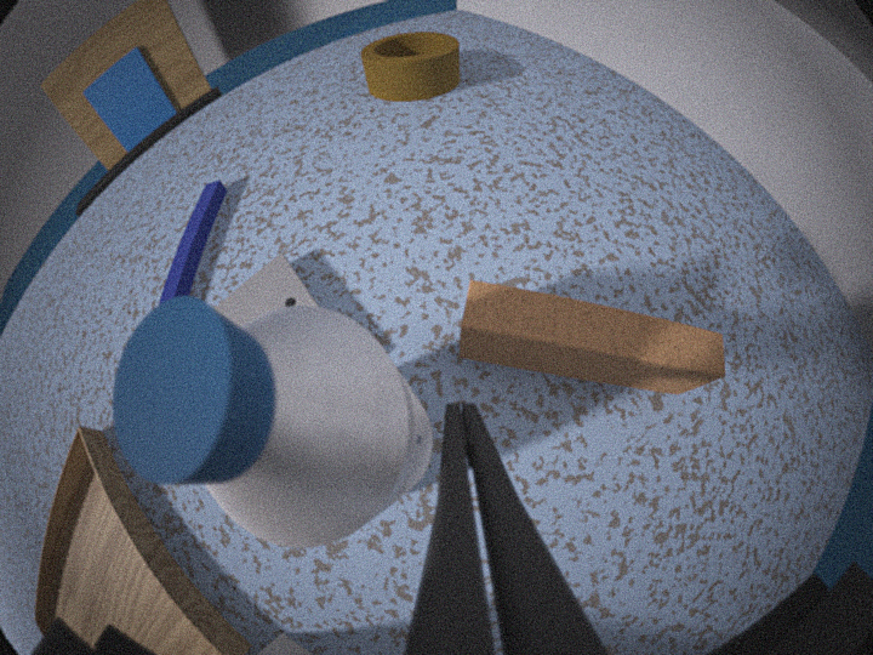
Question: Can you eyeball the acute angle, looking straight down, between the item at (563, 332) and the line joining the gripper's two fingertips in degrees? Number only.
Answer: 12

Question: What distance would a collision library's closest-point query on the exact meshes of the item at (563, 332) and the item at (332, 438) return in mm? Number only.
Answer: 32

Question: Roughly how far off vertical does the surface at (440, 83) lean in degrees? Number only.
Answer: 0

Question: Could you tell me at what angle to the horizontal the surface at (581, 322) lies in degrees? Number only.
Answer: 0

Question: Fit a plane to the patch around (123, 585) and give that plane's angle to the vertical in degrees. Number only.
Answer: 90

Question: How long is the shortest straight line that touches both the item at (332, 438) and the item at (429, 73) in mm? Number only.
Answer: 279

